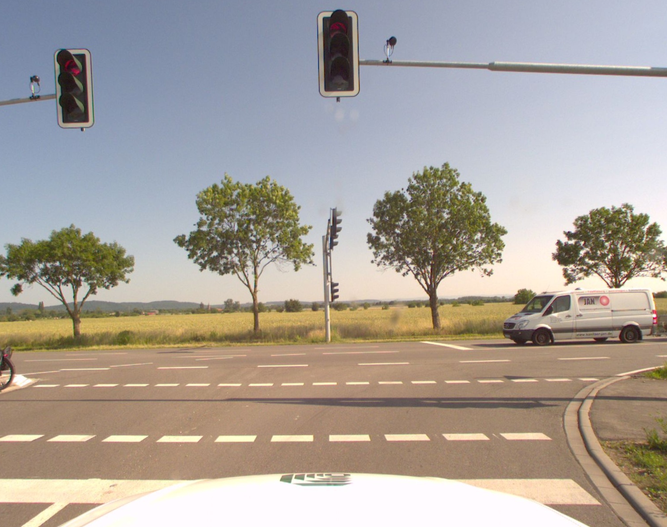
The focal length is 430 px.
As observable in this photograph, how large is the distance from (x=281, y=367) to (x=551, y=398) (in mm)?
7032

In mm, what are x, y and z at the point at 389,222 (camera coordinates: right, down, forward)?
(4255, -3053, 34730)

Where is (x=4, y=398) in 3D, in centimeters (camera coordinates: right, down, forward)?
(-635, 254, 774)

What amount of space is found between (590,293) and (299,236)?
19.2 meters

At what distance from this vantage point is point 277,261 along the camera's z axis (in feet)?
105

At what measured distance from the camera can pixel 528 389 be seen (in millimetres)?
8017

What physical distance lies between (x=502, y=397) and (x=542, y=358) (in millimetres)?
6607

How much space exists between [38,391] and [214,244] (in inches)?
941

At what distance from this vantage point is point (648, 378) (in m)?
9.13

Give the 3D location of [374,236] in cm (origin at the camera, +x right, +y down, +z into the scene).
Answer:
(324, -211, 3609)

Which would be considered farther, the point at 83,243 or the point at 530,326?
the point at 83,243

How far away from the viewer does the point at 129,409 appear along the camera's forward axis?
258 inches

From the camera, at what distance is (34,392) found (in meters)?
8.12

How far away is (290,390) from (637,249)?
35911 millimetres

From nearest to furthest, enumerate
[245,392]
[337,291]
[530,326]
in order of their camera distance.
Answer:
[245,392], [530,326], [337,291]

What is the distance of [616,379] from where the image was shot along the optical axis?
8.83 metres

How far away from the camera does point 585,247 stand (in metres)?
35.7

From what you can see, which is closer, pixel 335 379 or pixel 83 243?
pixel 335 379

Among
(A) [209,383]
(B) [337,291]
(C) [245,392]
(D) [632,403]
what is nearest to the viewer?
(D) [632,403]

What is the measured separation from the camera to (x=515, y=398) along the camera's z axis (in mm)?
7246

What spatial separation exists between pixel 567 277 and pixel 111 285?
38566 mm

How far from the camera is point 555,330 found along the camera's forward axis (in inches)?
711

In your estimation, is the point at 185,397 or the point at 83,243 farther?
the point at 83,243
